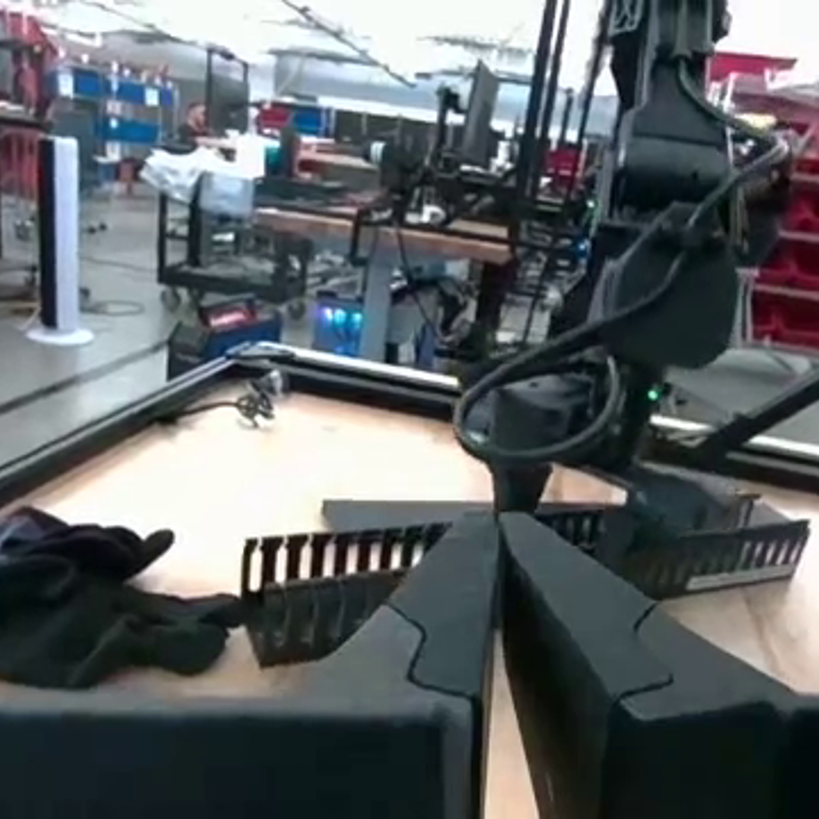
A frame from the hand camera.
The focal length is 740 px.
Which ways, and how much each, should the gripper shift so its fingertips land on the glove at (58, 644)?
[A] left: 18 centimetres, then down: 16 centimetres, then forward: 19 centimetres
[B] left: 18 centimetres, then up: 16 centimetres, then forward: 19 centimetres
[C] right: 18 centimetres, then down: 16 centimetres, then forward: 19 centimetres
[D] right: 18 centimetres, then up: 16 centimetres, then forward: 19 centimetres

A

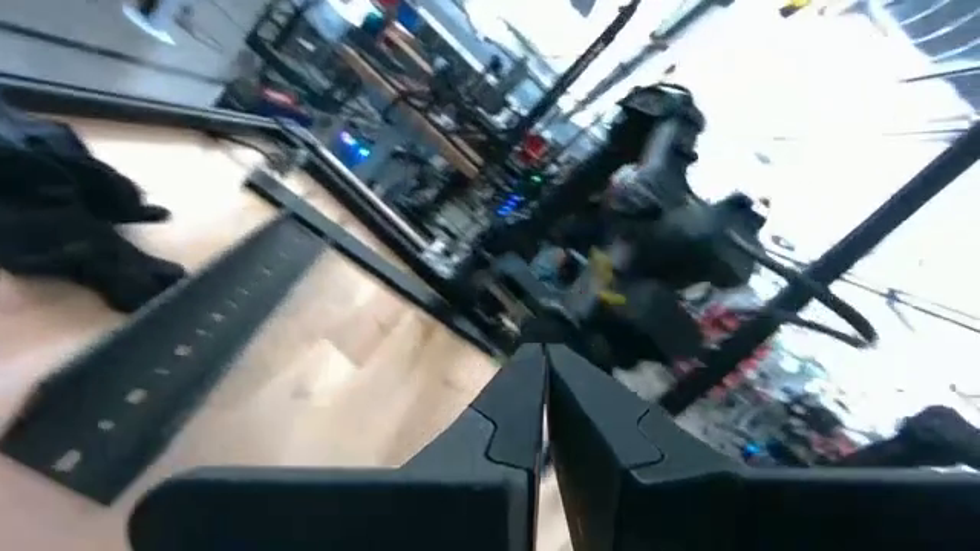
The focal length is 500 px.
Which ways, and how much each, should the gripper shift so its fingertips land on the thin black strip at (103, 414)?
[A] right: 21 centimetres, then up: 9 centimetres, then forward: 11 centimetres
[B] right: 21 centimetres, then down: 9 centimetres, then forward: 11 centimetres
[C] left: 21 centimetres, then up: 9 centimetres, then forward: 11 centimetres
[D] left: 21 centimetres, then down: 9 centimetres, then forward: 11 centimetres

D

